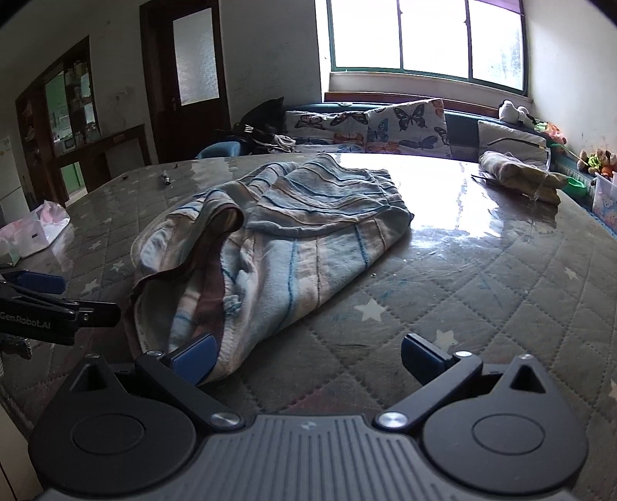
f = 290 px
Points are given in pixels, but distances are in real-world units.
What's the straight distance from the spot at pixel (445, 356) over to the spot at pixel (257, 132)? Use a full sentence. As the crow flies, the spot at pixel (445, 356) to the spot at pixel (257, 132) is 1.80 metres.
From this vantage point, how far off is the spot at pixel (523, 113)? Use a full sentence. The range from the camera to the spot at pixel (523, 113) is 1.52 metres.
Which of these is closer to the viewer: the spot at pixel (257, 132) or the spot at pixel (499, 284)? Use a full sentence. Comparing how far the spot at pixel (257, 132) and the spot at pixel (499, 284) are from the camera, the nearer is the spot at pixel (499, 284).
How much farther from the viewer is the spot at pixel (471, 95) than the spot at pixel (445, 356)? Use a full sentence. Along the optical axis, the spot at pixel (471, 95) is offset behind the spot at pixel (445, 356) by 1.96 metres.
